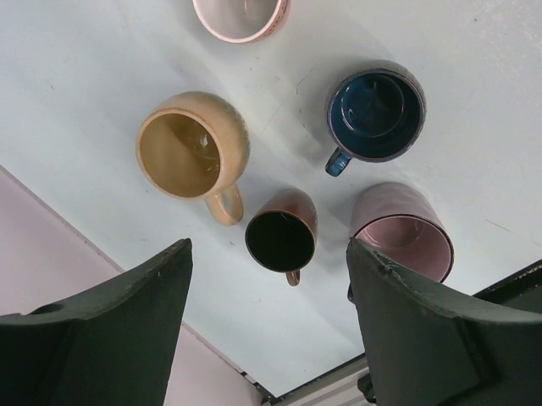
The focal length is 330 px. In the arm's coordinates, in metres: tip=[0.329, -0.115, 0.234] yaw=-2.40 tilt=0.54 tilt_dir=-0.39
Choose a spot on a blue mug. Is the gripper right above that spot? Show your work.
Blue mug: pixel (377, 106)
Where the gripper would land: (324, 142)
Gap right in the picture ~ 0.050 m
Gap up in the picture ~ 0.040 m
Picture right, in the arm's axes = (cos(yaw), sin(yaw)) = (cos(-2.40), sin(-2.40)) = (-0.737, -0.675)
Picture up, in the arm's axes = (-sin(yaw), cos(yaw)) = (0.675, -0.737)
Move = gap right * picture right + gap up * picture up = 0.050 * (-0.737, -0.675) + 0.040 * (0.675, -0.737) = (-0.010, -0.063) m
New position = tip + move = (0.329, -0.115) + (-0.010, -0.063) = (0.319, -0.178) m
Distance to move = sqrt((-0.010)**2 + (-0.063)**2) = 0.064 m
Lined up (within 0.02 m)? 0.064 >= 0.02, so no
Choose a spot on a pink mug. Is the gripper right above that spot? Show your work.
Pink mug: pixel (417, 233)
Where the gripper would land: (324, 142)
Gap right in the picture ~ 0.104 m
Gap up in the picture ~ -0.089 m
Picture right, in the arm's axes = (cos(yaw), sin(yaw)) = (cos(-2.40), sin(-2.40)) = (-0.737, -0.675)
Picture up, in the arm's axes = (-sin(yaw), cos(yaw)) = (0.675, -0.737)
Move = gap right * picture right + gap up * picture up = 0.104 * (-0.737, -0.675) + (-0.089) * (0.675, -0.737) = (-0.137, -0.005) m
New position = tip + move = (0.329, -0.115) + (-0.137, -0.005) = (0.192, -0.120) m
Distance to move = sqrt((-0.137)**2 + (-0.005)**2) = 0.137 m
Lined up (within 0.02 m)? 0.137 >= 0.02, so no
